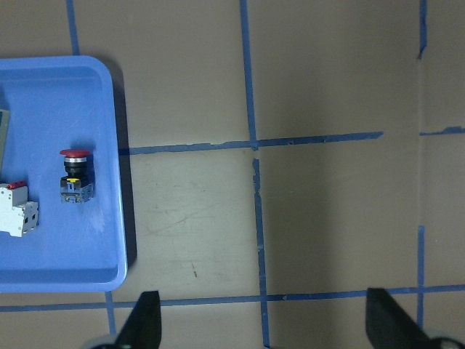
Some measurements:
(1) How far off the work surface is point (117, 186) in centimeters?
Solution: 2.9
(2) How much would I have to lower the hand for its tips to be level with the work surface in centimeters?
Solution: 33.7
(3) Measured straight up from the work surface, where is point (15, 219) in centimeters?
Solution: 3.4
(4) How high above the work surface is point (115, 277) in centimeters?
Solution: 2.5
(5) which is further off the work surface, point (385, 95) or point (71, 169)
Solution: point (71, 169)
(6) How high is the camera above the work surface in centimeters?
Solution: 48.7
